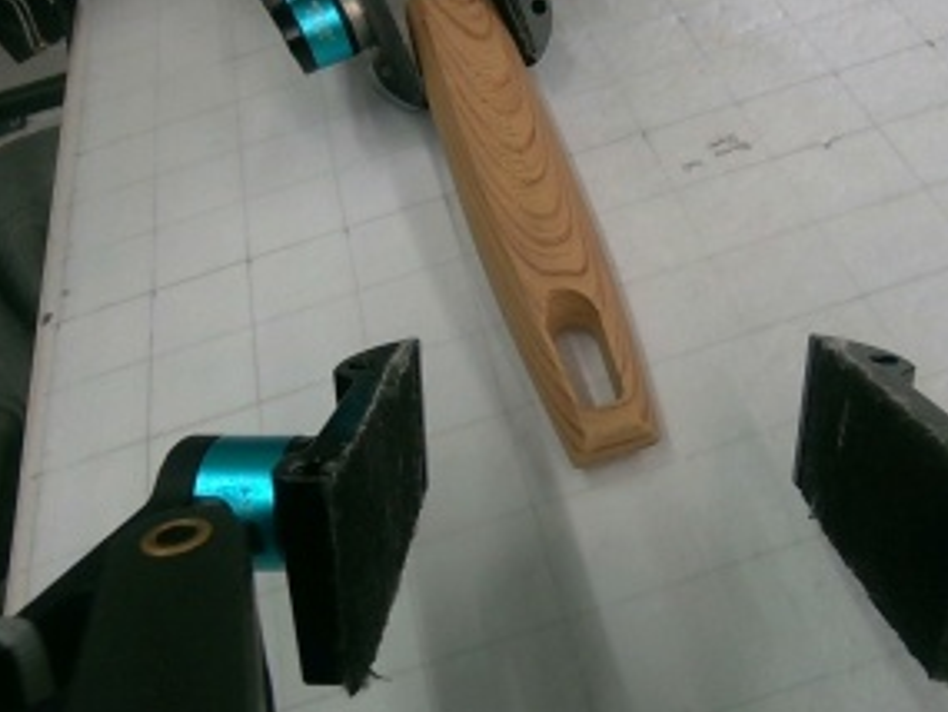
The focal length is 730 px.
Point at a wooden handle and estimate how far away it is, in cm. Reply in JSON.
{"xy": [517, 181], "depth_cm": 13.8}
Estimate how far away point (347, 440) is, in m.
0.071
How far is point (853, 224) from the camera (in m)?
0.146
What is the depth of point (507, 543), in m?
0.124
